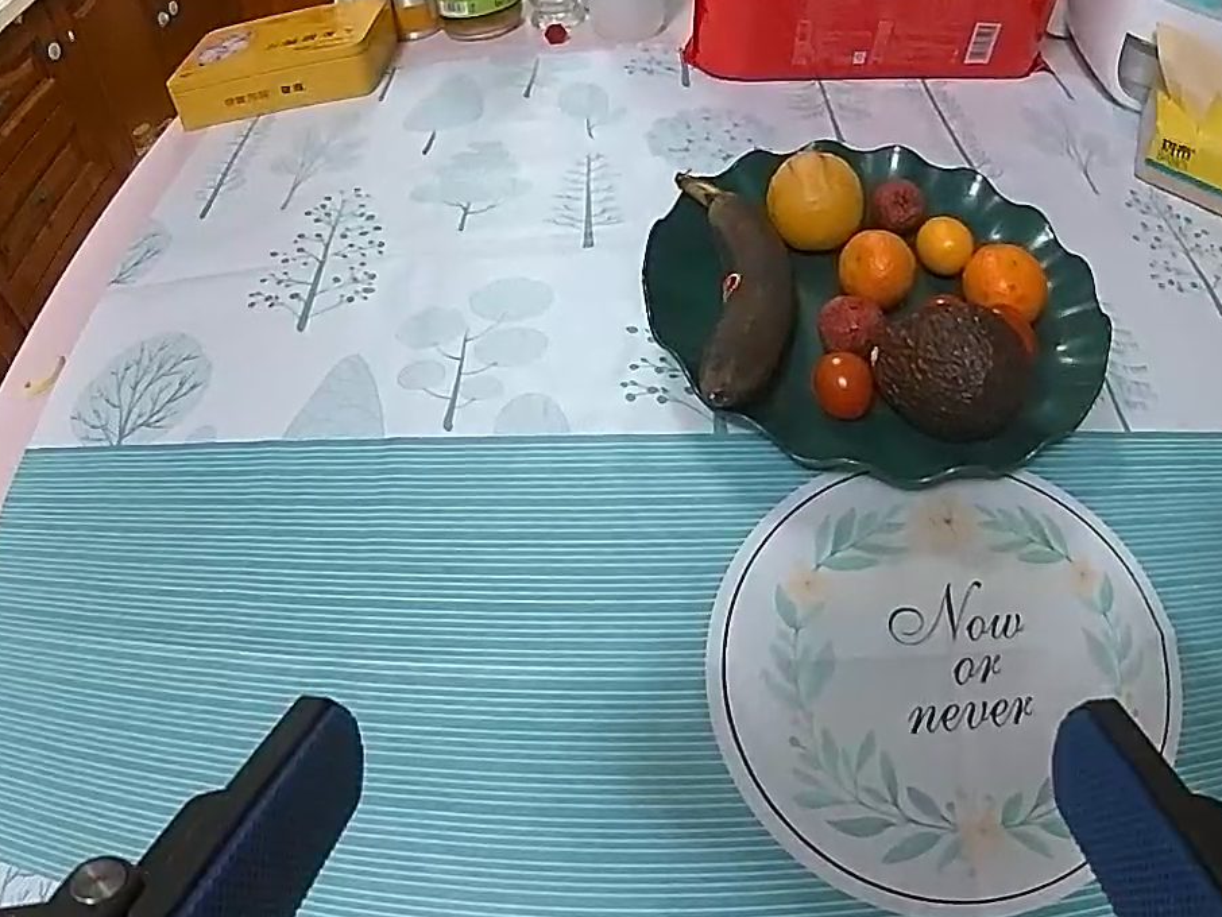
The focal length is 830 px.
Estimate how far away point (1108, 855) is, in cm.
8.8
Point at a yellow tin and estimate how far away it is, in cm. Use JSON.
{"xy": [282, 60], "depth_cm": 52.9}
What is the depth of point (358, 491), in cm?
36.0
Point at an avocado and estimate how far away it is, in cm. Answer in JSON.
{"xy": [954, 370], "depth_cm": 33.3}
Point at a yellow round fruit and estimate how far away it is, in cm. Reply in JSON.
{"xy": [812, 198], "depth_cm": 41.1}
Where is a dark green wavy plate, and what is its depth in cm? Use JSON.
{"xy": [1075, 355], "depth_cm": 38.6}
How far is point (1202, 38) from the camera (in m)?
0.48
